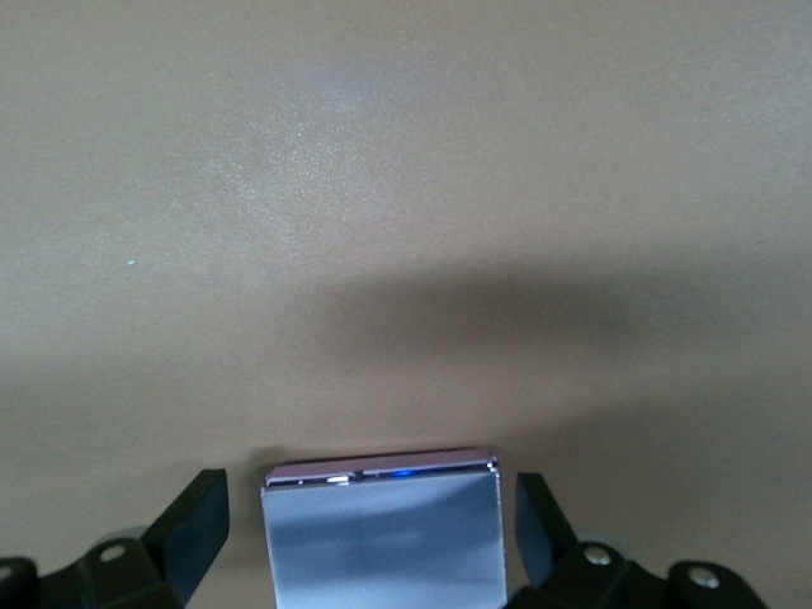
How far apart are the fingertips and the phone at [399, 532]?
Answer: 1.8 centimetres
